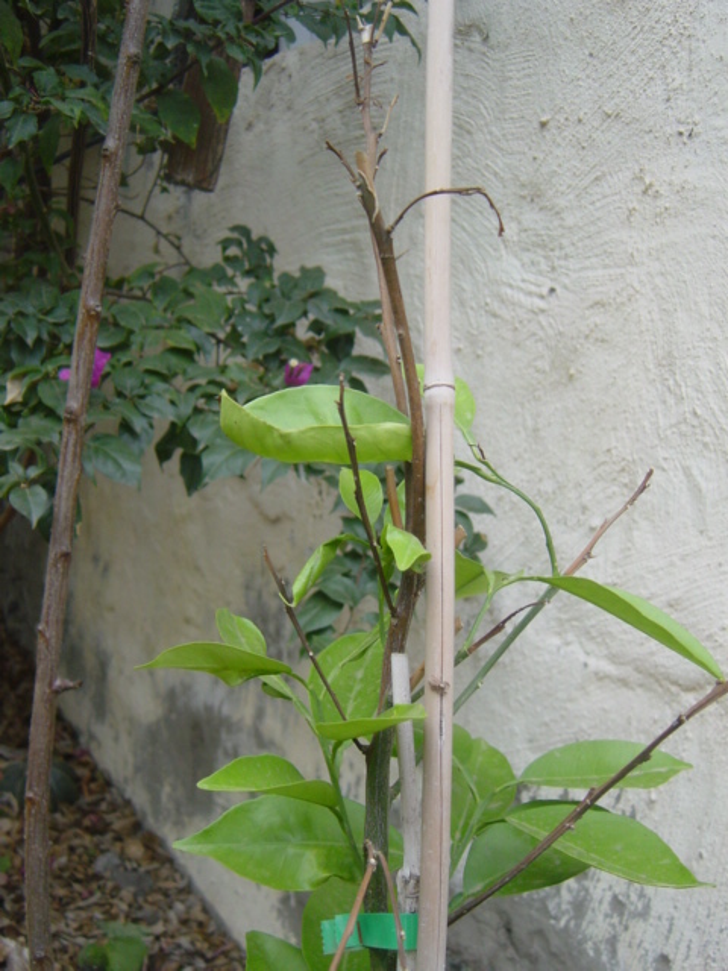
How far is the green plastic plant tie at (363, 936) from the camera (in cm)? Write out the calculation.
Edges: (320, 934), (417, 929)
True size ~ 6.1 cm
Size in pixels = sqrt((417 - 320)**2 + (934 - 929)**2) = 97 px
Focal length ~ 950 px
Distance = focal length * true size / size in pixels = 950 * 6.1 / 97 = 59.7 cm
